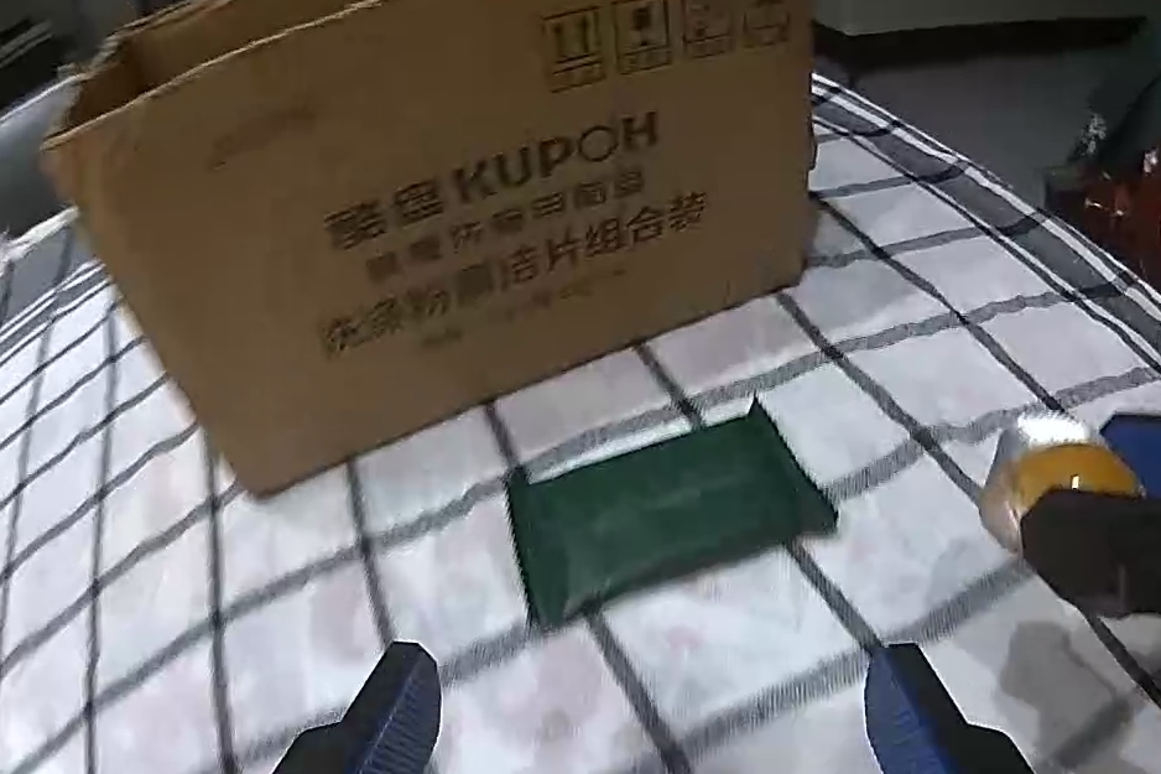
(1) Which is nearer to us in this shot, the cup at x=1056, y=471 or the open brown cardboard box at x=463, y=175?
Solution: The cup.
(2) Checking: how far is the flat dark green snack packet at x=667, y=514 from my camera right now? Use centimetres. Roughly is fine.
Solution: Roughly 22 cm.
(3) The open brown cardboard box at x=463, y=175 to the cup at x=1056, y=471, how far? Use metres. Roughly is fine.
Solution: Roughly 0.17 m.
